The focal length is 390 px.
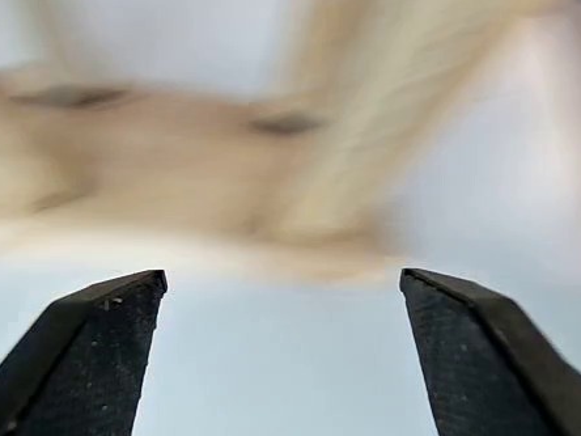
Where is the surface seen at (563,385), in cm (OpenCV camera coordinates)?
(3.9, 2.4, 5.7)

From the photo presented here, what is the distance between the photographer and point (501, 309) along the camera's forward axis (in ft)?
0.228

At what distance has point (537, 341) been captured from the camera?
64 millimetres

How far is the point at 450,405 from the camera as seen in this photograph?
7.5 cm

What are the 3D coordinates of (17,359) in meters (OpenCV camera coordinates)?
(-0.042, 0.022, 0.057)

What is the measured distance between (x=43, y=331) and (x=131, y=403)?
2.9 centimetres

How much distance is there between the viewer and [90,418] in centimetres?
6.3

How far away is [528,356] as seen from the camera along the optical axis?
60 millimetres

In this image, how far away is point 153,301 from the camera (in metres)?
0.094

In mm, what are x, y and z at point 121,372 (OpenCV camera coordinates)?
(-34, 31, 75)

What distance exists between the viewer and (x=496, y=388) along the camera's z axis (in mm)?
62

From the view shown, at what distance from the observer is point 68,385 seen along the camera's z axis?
2.26 inches

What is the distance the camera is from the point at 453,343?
0.243ft
